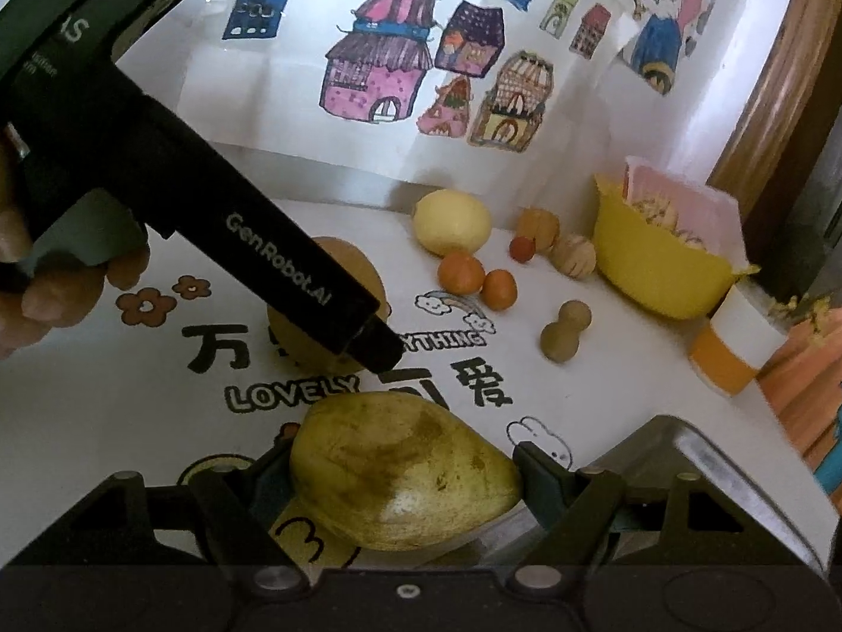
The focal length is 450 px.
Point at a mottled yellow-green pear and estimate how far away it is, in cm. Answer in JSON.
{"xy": [404, 468], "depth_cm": 10.7}
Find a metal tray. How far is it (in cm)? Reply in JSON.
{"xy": [718, 462], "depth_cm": 25.5}
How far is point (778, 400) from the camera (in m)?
0.58
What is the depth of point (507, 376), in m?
0.27
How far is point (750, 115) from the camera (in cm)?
39.4
